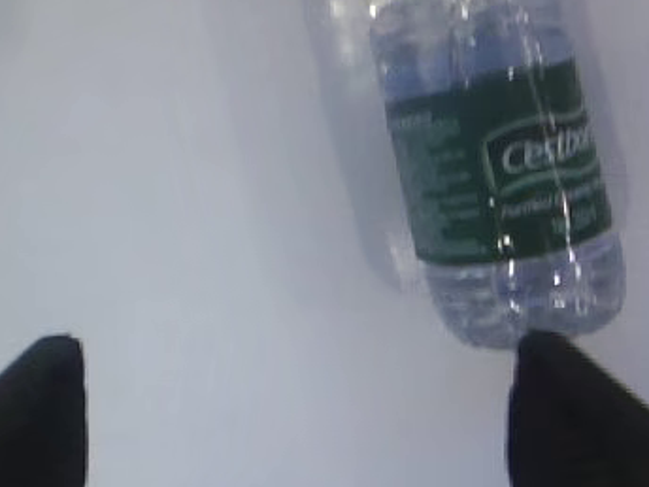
- quick q: the surface at (x=208, y=355) under 26 centimetres from the cam?
= no
- Taking depth into account, what's the distance between the surface at (x=117, y=355) and the surface at (x=515, y=327), in cm? No need to be exact. Leave out the unit.
= 14
- Not the pixel distance, the real one: how far is the surface at (x=442, y=214) from the surface at (x=208, y=355), in cm? No need to be exact. Leave out the unit.
= 11
- What's the distance from my viewpoint to the surface at (x=442, y=214), in cm? No need to be exact. Leave out the unit.
= 28
